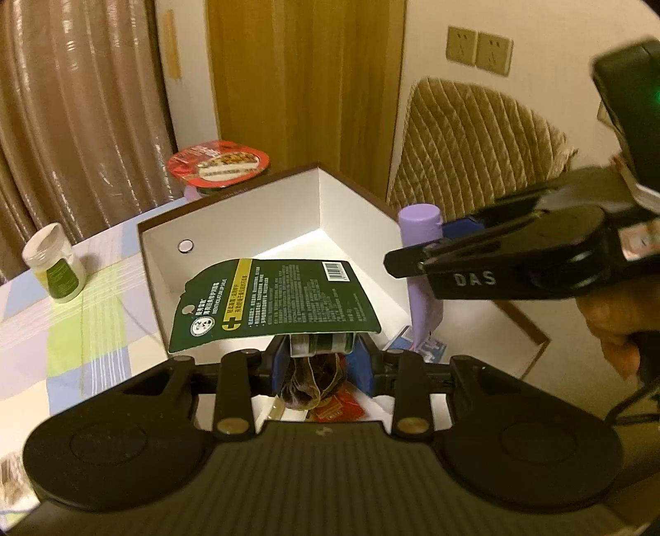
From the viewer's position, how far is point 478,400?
6.4 cm

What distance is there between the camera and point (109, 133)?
0.995 m

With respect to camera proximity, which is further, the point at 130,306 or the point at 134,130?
the point at 134,130

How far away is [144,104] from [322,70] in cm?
89.4

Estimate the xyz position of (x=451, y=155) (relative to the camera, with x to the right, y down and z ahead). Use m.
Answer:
(0.291, -0.246, 0.628)

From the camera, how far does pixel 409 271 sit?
191 millimetres

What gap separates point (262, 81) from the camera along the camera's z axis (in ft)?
1.735

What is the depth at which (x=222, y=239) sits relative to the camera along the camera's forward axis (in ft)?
1.233

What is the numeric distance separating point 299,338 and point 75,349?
0.368 metres

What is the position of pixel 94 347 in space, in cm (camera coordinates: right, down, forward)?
(-29.8, 11.0, 30.8)

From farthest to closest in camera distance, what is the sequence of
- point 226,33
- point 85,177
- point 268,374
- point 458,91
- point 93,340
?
point 85,177, point 458,91, point 226,33, point 93,340, point 268,374

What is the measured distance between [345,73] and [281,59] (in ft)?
0.557

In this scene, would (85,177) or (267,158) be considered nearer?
(267,158)

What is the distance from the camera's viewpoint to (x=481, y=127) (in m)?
0.540

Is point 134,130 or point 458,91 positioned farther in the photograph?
point 134,130

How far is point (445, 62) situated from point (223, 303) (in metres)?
0.738

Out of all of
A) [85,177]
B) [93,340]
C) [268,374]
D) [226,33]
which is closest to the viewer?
[268,374]

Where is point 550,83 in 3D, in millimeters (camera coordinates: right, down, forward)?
(441, -350, 398)

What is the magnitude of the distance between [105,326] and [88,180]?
1174 millimetres

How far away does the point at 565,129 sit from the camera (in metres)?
0.418

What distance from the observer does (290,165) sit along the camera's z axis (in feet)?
2.288

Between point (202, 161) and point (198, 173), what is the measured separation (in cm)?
3.9

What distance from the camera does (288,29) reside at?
480 mm
